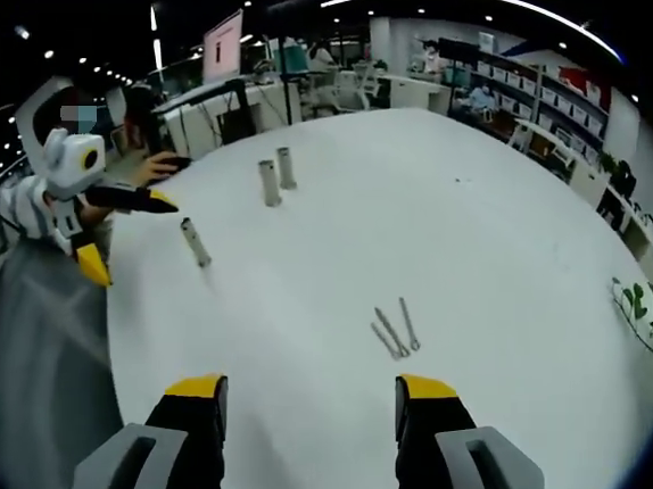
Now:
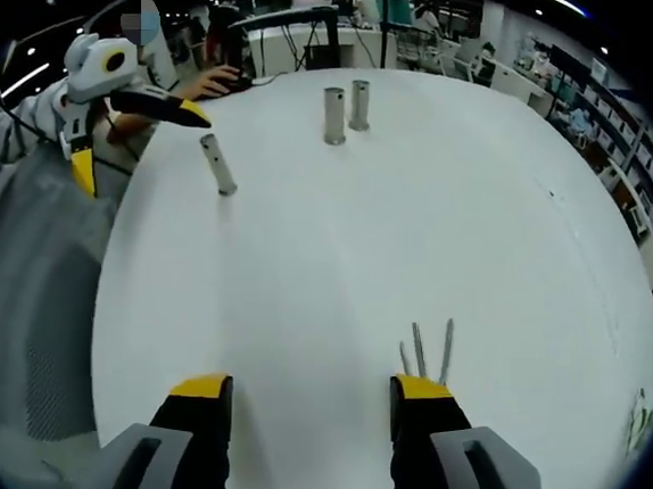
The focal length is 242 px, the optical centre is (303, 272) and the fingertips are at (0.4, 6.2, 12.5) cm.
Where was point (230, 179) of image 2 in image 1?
[205, 252]
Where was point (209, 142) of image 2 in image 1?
[187, 225]
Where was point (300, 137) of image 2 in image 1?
[246, 204]
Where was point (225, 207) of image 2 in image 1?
[207, 276]
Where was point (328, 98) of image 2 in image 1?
[262, 170]
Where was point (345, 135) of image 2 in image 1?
[280, 196]
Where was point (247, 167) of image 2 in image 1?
[214, 239]
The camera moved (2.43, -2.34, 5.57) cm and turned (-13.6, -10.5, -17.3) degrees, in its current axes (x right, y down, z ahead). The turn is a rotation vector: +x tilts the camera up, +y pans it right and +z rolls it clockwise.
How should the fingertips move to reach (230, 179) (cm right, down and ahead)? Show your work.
Same point in image 1: (205, 252)
Lens distortion: small
Corrected for the turn = (205, 252) rotated by (13.6, 10.5, 17.3) degrees = (268, 173)
Parallax in x = 268 - 230 = 38 px
Pixels from centre = 268 - 303 = -35 px
Depth = (focal length * move right - pixels from centre * move ahead) / parallax = (242 * 2.43 - (-35) * 5.57) / 38 = (588.06 - (-194.95)) / 38 = 783.01 / 38 = 20.6 cm
Right of the camera: about -6.8 cm
Down from the camera: about -8.7 cm
From the fingertips = (right, down, depth) - fingertips = (-6.8, -8.7, 20.6) - (0.4, 6.2, 12.5) = (-7.2, -14.9, 8.1) cm
Is that point where the fingertips would close? no
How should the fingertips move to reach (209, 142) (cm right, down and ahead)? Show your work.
Same point in image 1: (187, 225)
Lens distortion: too large to triangulate
Estimated depth: about 16.1 cm
Right of the camera: about -7.4 cm
Down from the camera: about -10.3 cm
From the fingertips = (right, down, depth) - fingertips = (-7.4, -10.3, 16.1) - (0.4, 6.2, 12.5) = (-7.8, -16.5, 3.6) cm
Is that point where the fingertips would close? no
